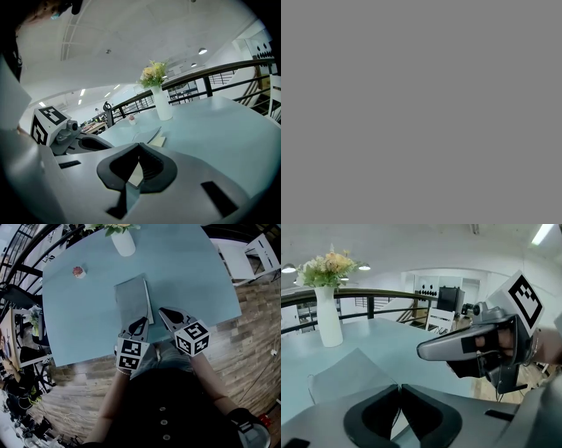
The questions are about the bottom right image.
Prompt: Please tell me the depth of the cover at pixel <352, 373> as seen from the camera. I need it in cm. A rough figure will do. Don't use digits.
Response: nineteen centimetres

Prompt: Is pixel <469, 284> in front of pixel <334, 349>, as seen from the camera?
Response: no

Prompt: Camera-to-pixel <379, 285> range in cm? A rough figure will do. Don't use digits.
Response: four hundred forty-five centimetres

